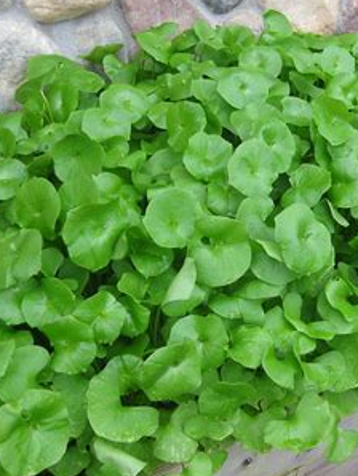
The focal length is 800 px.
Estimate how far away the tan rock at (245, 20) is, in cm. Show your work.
Edge pixels: (227, 15), (262, 23)
Real span ≈ 8.9 cm
Apparent span = √((262 - 227)² + (23 - 15)²) = 36 px
Depth = focal length × real span / apparent span = 800 × 8.9 / 36 = 197.8 cm
